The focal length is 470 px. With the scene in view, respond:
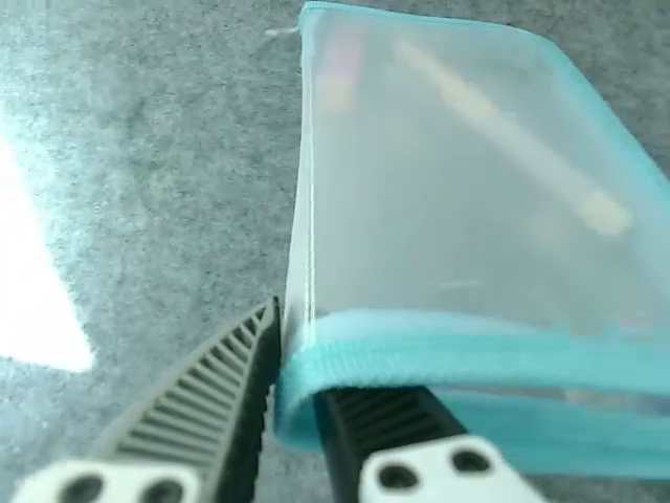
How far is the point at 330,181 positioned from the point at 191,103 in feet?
0.30

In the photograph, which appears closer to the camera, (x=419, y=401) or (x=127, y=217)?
(x=419, y=401)

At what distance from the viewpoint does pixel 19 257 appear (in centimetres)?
21.8

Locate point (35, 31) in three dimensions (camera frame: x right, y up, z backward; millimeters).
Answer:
(-156, 116, -246)

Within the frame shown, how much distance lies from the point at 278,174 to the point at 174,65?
0.08 metres

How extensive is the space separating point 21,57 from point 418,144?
0.685 ft

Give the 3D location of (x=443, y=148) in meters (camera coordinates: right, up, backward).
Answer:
(0.048, 0.046, -0.206)

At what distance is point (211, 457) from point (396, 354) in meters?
0.04

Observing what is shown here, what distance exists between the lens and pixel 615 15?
0.23 metres

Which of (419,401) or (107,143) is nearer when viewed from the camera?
(419,401)

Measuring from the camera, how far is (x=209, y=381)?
9.6 cm

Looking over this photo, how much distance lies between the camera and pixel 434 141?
0.678 ft

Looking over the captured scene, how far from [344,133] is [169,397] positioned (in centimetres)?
14.0

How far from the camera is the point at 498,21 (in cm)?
23.4

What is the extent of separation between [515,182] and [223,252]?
0.433ft

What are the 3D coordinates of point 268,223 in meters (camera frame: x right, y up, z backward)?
(-0.030, 0.014, -0.214)

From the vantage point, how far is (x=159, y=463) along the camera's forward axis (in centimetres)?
7.6

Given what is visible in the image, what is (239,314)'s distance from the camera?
20.4 cm

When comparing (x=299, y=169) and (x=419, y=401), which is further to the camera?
(x=299, y=169)

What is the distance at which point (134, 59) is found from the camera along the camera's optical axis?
240 millimetres

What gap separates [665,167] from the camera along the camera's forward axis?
0.21 m
